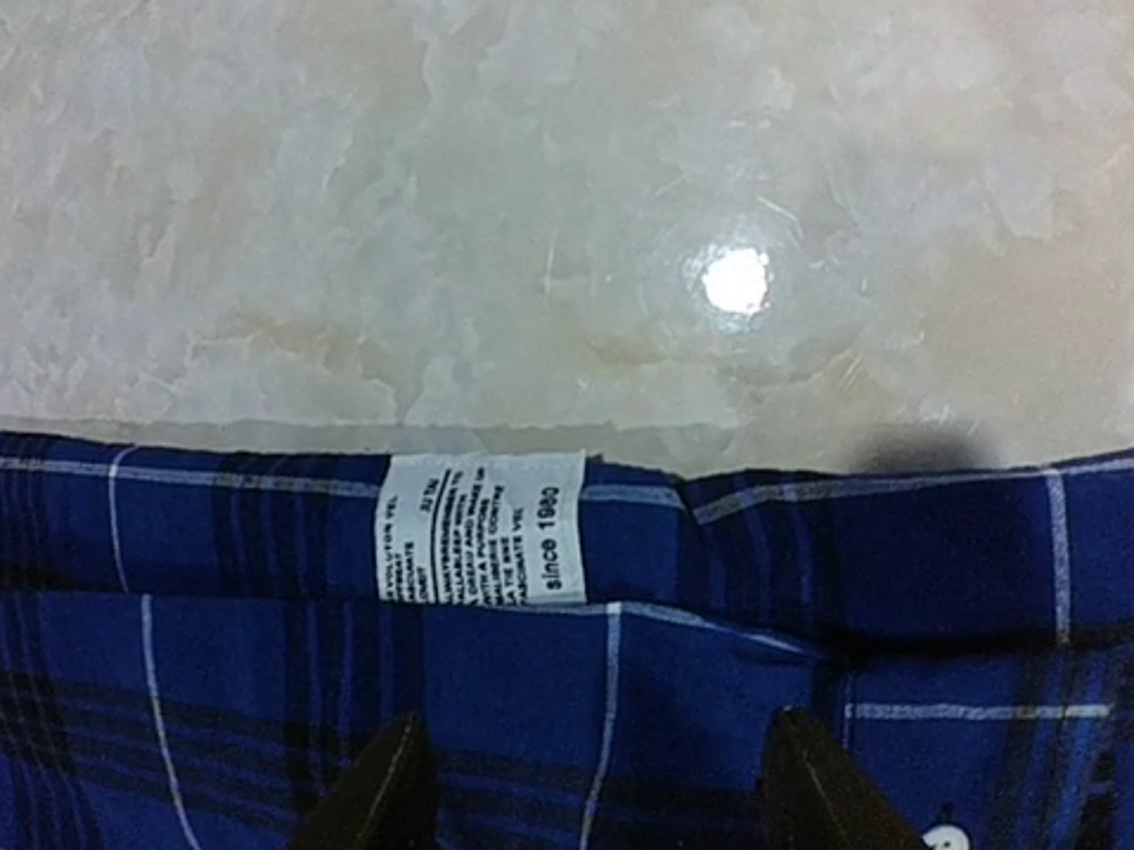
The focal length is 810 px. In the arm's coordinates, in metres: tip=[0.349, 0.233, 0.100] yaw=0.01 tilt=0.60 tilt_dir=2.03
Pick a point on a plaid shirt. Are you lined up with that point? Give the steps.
Plaid shirt: at (114, 661)
Going straight down, the gripper lands at: (689, 627)
Offset right in the picture ≈ -0.155 m
Offset up in the picture ≈ -0.024 m
Picture right, in the arm's axes = (cos(yaw), sin(yaw)) = (cos(0.01), sin(0.01)) = (1.000, 0.010)
Picture up, in the arm's axes = (-sin(yaw), cos(yaw)) = (-0.010, 1.000)
Move = offset right × picture right + offset up × picture up = -0.155 × (1.000, 0.010) + (-0.024) × (-0.010, 1.000) = (-0.155, -0.026) m
Goal = tip + move = (0.349, 0.233) + (-0.155, -0.026) = (0.194, 0.207) m
Length of the move = √((-0.155)² + (-0.026)²) = 0.157 m
Lined up (within 0.02 m)? 0.157 ≥ 0.02, so no
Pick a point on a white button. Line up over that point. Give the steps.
White button: at (955, 836)
Going straight down, the gripper lands at: (689, 627)
Offset right in the picture ≈ 0.057 m
Offset up in the picture ≈ -0.046 m
Picture right, in the arm's axes = (cos(yaw), sin(yaw)) = (cos(0.01), sin(0.01)) = (1.000, 0.010)
Picture up, in the arm's axes = (-sin(yaw), cos(yaw)) = (-0.010, 1.000)
Move = offset right × picture right + offset up × picture up = 0.057 × (1.000, 0.010) + (-0.046) × (-0.010, 1.000) = (0.057, -0.045) m
Goal = tip + move = (0.349, 0.233) + (0.057, -0.045) = (0.406, 0.188) m
Length of the move = √(0.057² + (-0.045)²) = 0.073 m
Lined up to begin with (within 0.02 m)? 0.073 ≥ 0.02, so no
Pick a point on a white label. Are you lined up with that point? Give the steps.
White label: at (472, 529)
Going straight down, the gripper lands at: (689, 627)
Offset right in the picture ≈ -0.049 m
Offset up in the picture ≈ 0.019 m
Picture right, in the arm's axes = (cos(yaw), sin(yaw)) = (cos(0.01), sin(0.01)) = (1.000, 0.010)
Picture up, in the arm's axes = (-sin(yaw), cos(yaw)) = (-0.010, 1.000)
Move = offset right × picture right + offset up × picture up = -0.049 × (1.000, 0.010) + 0.019 × (-0.010, 1.000) = (-0.049, 0.019) m
Goal = tip + move = (0.349, 0.233) + (-0.049, 0.019) = (0.300, 0.252) m
Length of the move = √((-0.049)² + 0.019²) = 0.053 m
Lined up (within 0.02 m)? 0.053 ≥ 0.02, so no
